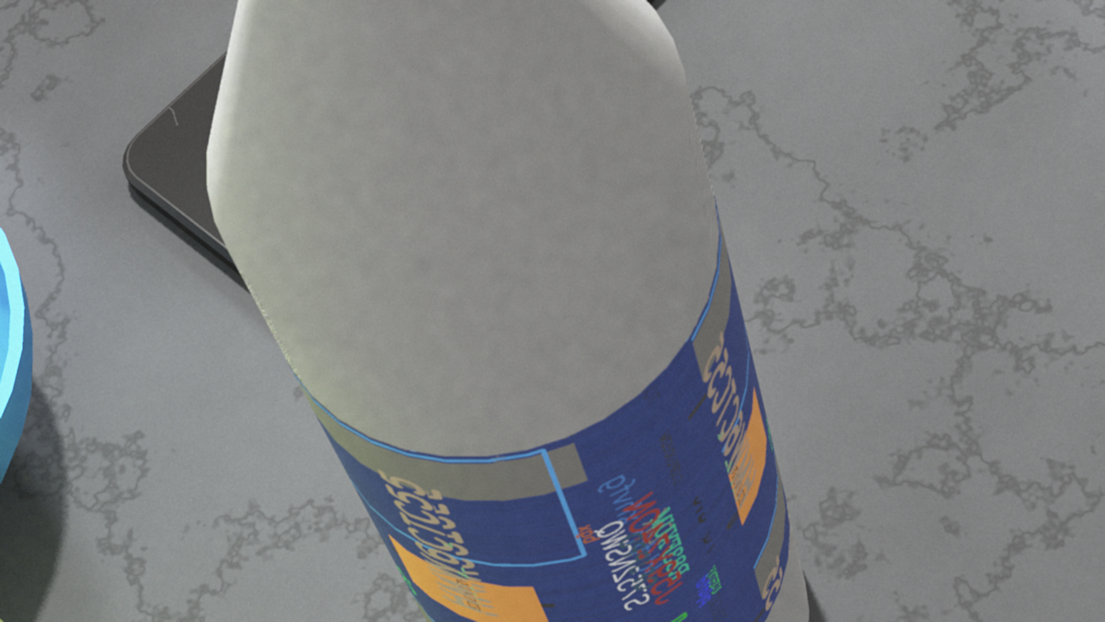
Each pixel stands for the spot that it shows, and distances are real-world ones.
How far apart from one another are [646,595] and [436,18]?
14.8cm

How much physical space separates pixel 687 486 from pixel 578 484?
0.028 m

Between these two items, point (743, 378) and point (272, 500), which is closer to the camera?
point (743, 378)

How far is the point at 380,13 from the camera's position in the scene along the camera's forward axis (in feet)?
1.175

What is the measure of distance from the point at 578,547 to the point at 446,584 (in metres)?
0.033

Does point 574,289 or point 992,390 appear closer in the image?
point 574,289

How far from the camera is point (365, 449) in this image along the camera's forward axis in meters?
0.433

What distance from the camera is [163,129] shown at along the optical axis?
647 millimetres

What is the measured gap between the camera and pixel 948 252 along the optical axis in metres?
0.599

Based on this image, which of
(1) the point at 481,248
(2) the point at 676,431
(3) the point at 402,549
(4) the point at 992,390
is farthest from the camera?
(4) the point at 992,390

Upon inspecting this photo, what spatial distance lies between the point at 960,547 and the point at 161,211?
21.0 cm

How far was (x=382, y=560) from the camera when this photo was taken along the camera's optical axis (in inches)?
23.02

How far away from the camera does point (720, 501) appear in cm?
46.8

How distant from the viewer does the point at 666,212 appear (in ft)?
1.305

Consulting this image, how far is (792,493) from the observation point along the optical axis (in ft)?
1.886

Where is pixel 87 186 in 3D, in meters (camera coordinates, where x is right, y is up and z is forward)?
(-0.114, 0.031, 0.652)

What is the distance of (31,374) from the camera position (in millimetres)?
584

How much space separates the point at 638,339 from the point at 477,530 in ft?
0.175

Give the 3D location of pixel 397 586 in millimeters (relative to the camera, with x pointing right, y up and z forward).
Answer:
(-34, -60, 581)

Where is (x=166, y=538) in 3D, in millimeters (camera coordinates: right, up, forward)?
(-87, -51, 597)

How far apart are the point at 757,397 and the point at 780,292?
12.5 cm

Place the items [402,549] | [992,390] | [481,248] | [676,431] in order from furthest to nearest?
[992,390]
[402,549]
[676,431]
[481,248]
